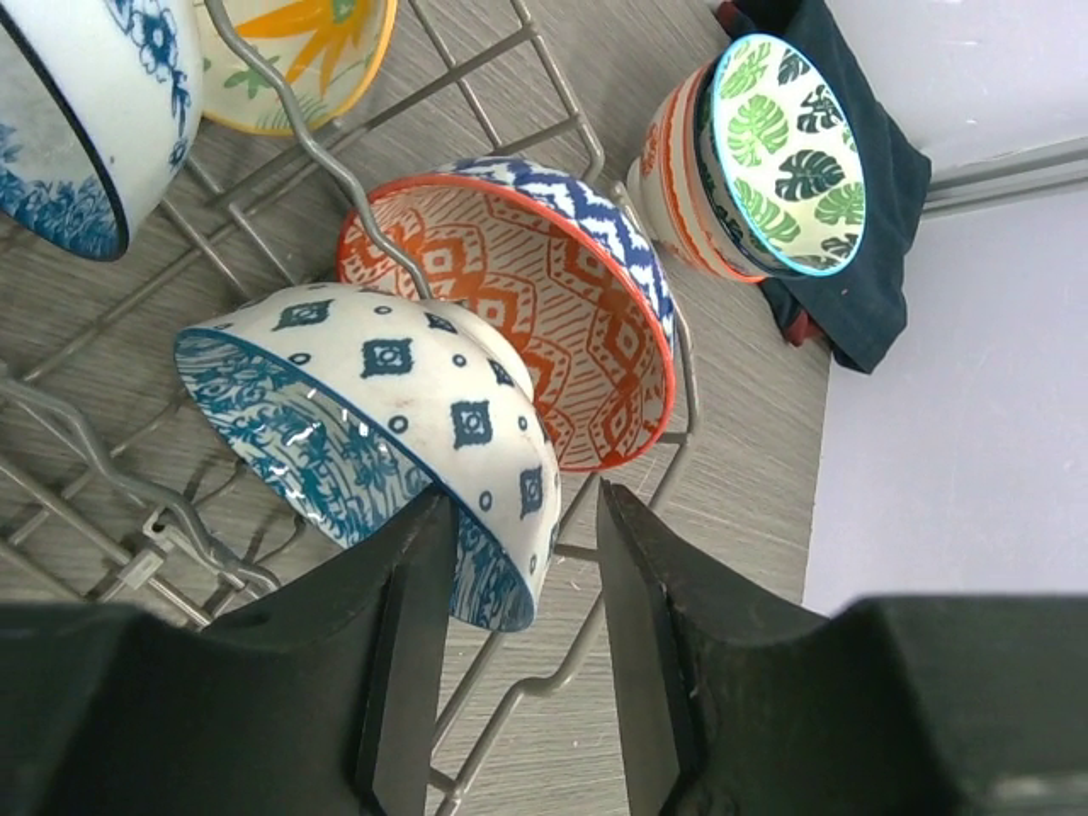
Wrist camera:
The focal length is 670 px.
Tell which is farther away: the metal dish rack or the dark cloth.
The dark cloth.
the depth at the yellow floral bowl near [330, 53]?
About 18.3 cm.
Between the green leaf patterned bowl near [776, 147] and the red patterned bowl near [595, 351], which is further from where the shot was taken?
The green leaf patterned bowl.
